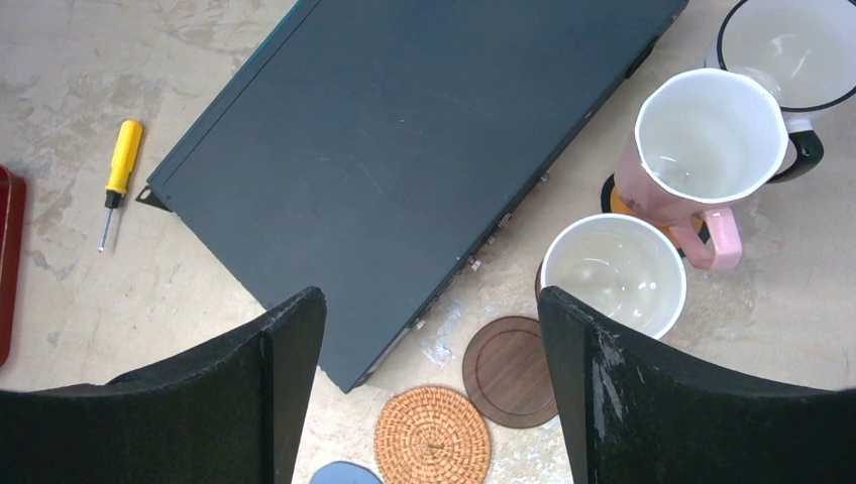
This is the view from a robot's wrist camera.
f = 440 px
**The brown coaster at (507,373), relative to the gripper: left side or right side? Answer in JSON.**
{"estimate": "right"}

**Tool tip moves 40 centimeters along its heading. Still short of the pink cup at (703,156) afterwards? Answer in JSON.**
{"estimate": false}

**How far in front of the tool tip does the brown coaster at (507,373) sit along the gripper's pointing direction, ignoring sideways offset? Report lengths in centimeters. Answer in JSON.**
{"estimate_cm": 6.3}

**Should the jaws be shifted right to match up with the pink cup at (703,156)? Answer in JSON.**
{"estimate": true}

